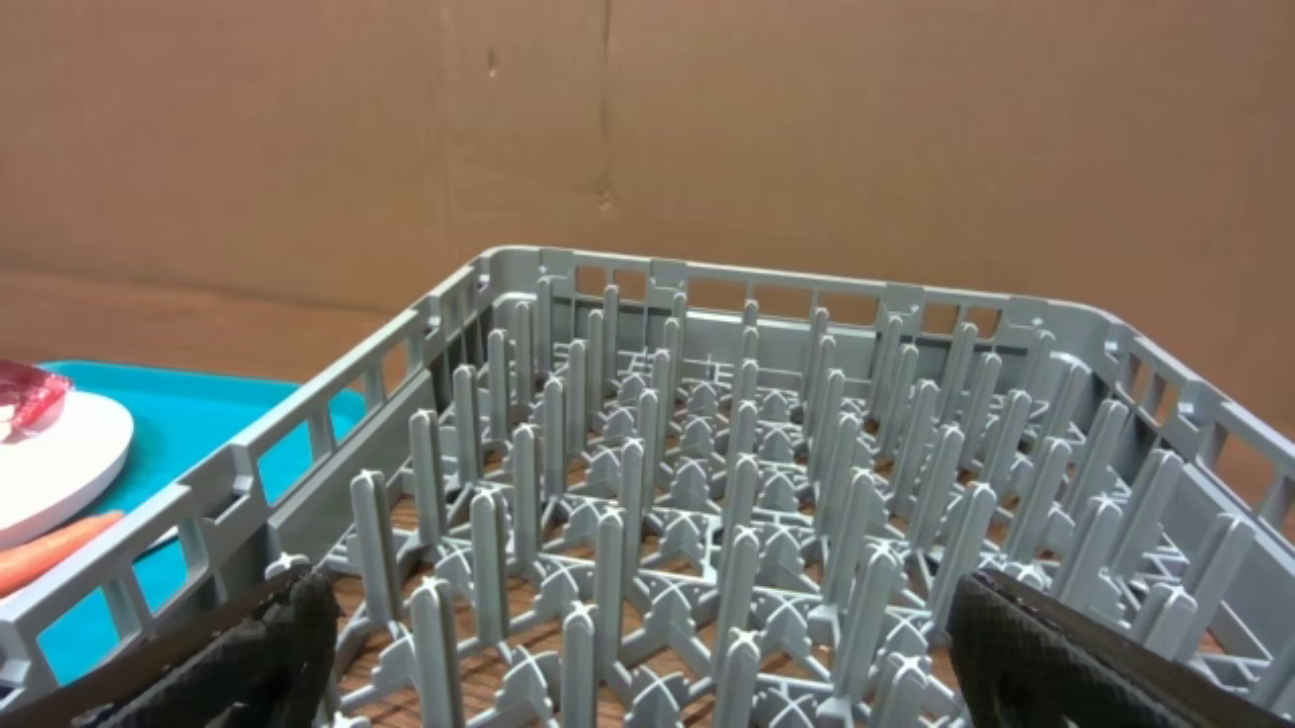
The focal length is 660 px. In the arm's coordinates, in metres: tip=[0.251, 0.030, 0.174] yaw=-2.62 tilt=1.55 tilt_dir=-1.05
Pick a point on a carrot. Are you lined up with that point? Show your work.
Carrot: pixel (29, 559)
Where the gripper would land, going straight down: below the picture
Offset right in the picture ≈ -0.286 m
Offset up in the picture ≈ 0.169 m
Picture right, in the arm's axes = (cos(yaw), sin(yaw)) = (cos(-2.62), sin(-2.62)) = (-0.867, -0.498)
Picture up, in the arm's axes = (-sin(yaw), cos(yaw)) = (0.498, -0.867)
Move = offset right × picture right + offset up × picture up = -0.286 × (-0.867, -0.498) + 0.169 × (0.498, -0.867) = (0.332, -0.004) m
New position = tip + move = (0.251, 0.030) + (0.332, -0.004) = (0.583, 0.026) m
Distance to move = √(0.332² + (-0.004)²) = 0.332 m
Lined up (within 0.02 m)? 0.332 ≥ 0.02, so no
